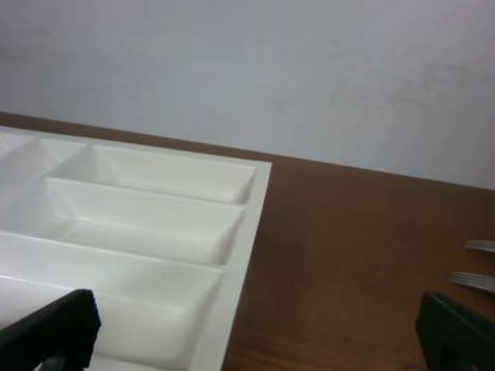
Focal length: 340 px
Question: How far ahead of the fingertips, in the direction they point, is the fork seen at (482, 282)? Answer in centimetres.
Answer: The fork seen at (482, 282): 21 cm.

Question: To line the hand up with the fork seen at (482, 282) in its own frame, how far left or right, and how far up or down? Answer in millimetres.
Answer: The alignment correction needed for the fork seen at (482, 282) in the gripper's own frame is 243 mm right and 173 mm down.

